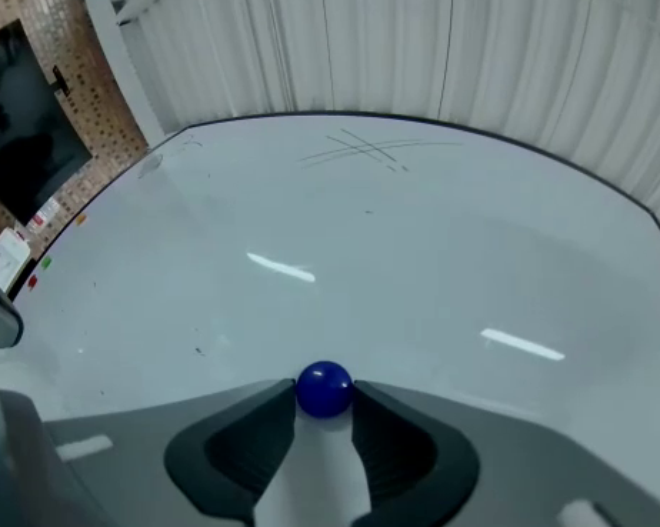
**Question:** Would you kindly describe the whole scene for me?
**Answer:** A pair of dark jaws grips a blue ball above a glossy white surface with a curved dark edge and a few thin dark marks. Pale pleated material hangs beyond the far edge. On the left there is a dark, shiny panel against a brown, mosaic-like pattern, with a few small colourful pieces near the surface's edge.

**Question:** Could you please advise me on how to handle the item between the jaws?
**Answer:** Gently, so it doesn't roll away.

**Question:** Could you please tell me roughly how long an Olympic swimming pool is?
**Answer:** An Olympic swimming pool is 50 metres long.

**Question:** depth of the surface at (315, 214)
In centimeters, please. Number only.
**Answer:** 19.8

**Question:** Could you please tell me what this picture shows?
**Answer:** A gripper with dark jaws holds a shiny blue ball over a glossy white surface.

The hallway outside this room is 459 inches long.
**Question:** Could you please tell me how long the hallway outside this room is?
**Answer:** The hallway is 459 inches long.

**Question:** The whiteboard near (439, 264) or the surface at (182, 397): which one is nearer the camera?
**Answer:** surface at (182, 397)

